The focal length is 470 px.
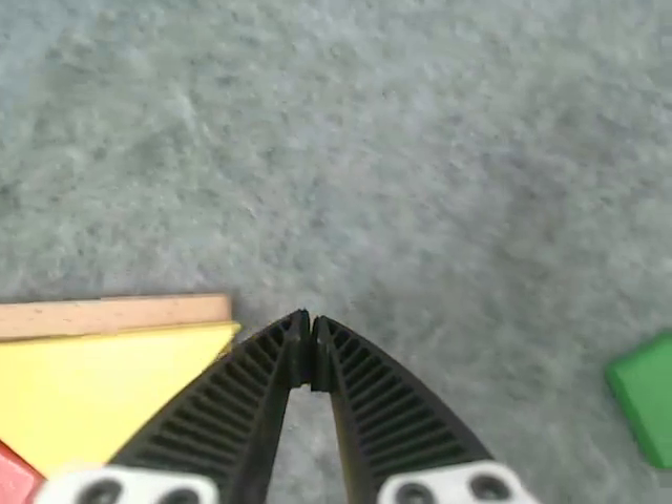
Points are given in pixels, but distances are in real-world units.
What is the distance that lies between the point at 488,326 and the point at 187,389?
10.8cm

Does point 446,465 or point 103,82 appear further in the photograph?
point 103,82

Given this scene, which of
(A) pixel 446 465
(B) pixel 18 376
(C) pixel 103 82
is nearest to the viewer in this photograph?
(A) pixel 446 465

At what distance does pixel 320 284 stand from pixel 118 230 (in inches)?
2.75

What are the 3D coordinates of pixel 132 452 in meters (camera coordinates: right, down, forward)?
(-0.036, 0.034, 0.080)

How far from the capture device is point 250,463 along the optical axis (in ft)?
0.276

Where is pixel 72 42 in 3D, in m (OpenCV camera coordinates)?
(-0.095, -0.073, 0.165)

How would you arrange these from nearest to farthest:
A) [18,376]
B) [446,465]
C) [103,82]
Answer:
[446,465]
[18,376]
[103,82]

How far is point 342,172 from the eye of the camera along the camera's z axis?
6.60 inches

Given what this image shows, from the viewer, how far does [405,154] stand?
170mm

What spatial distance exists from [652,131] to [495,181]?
6.5cm

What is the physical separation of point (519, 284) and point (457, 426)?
92mm

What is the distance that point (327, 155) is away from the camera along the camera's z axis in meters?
0.168

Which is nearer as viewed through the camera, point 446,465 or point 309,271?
point 446,465

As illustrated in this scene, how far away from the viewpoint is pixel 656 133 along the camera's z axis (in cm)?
17.9

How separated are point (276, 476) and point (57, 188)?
120 mm

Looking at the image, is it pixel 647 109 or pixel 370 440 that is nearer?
pixel 370 440

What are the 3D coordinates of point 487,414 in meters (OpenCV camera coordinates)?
(0.049, 0.055, 0.162)

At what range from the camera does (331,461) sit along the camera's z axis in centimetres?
15.6

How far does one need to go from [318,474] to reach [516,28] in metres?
0.175

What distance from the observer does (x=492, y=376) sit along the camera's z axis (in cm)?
16.4

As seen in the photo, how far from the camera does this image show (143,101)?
165 millimetres

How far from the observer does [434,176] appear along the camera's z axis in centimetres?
17.0
